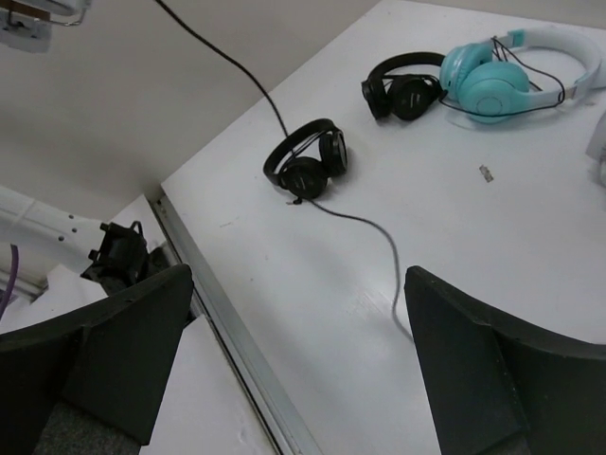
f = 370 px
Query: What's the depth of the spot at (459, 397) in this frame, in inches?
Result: 3.7 in
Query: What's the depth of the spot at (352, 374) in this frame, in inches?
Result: 16.6 in
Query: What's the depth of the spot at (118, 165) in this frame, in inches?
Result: 29.3 in
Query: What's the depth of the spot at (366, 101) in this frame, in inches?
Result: 24.7 in
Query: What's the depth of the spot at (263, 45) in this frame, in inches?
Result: 30.7 in
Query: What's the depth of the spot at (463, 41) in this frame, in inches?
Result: 26.5 in
